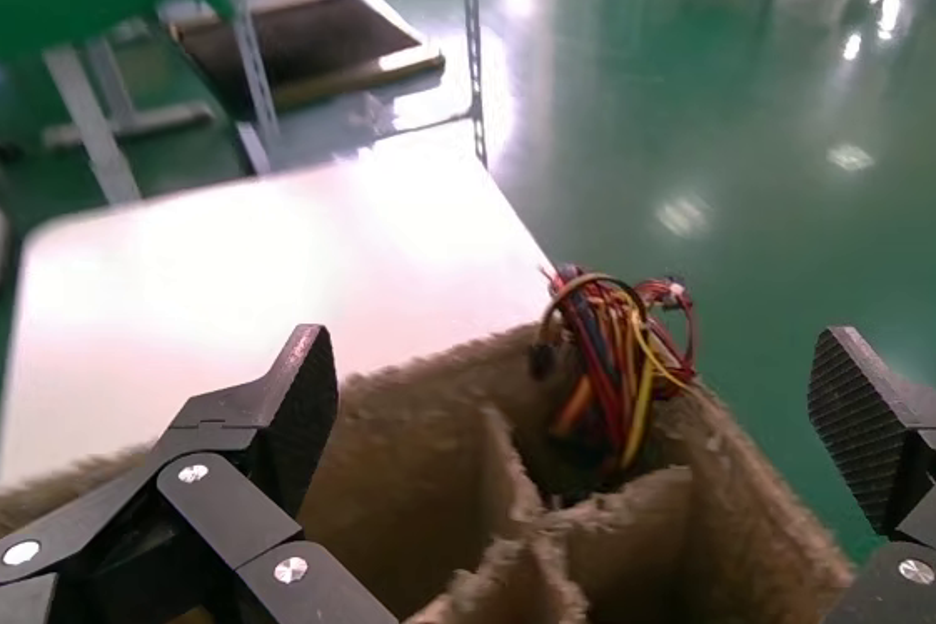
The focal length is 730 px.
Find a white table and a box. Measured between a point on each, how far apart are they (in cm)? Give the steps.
White table: pixel (261, 261), depth ≈ 88.0 cm
Box: pixel (431, 476), depth ≈ 41.6 cm
Gap across the image ≈ 30.5 cm
Depth gap = 88.0 - 41.6 = 46.4 cm
Distance = √(gap across the image² + depth gap²) = √(30.5² + 46.4²) = 55.5 cm
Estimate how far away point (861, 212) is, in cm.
203.7
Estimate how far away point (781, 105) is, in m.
2.498
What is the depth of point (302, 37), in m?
1.876
